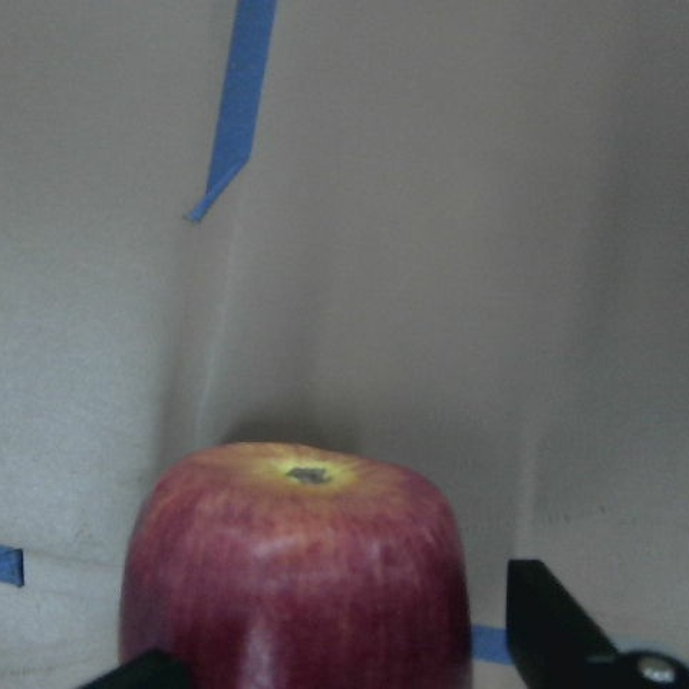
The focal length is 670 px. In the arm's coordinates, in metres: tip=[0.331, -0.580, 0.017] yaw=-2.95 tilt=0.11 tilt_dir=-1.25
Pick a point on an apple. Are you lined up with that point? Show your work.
Apple: pixel (289, 566)
Spot straight below the gripper: (326, 584)
Gap right in the image ≈ -0.009 m
Gap up in the image ≈ 0.014 m
Image right, in the arm's axes = (cos(yaw), sin(yaw)) = (cos(-2.95), sin(-2.95)) = (-0.982, -0.190)
Image up, in the arm's axes = (-sin(yaw), cos(yaw)) = (0.190, -0.982)
Move = gap right × image right + gap up × image up = -0.009 × (-0.982, -0.190) + 0.014 × (0.190, -0.982) = (0.011, -0.012) m
Goal = tip + move = (0.331, -0.580) + (0.011, -0.012) = (0.342, -0.592) m
Length of the move = √(0.011² + (-0.012)²) = 0.016 m
Lined up (within 0.02 m)? 0.016 < 0.02, so yes
